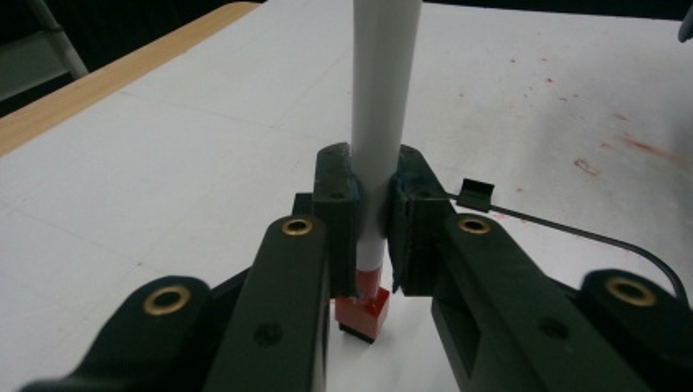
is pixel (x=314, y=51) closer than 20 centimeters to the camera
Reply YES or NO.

NO

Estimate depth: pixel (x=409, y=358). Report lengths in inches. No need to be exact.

Around 5 inches

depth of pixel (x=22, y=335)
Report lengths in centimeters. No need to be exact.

Around 15 centimeters

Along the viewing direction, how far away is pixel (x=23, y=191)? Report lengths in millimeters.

Around 210 millimeters

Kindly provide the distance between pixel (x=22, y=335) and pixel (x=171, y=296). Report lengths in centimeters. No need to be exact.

Around 14 centimeters

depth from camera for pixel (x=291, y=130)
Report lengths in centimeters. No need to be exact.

Around 24 centimeters

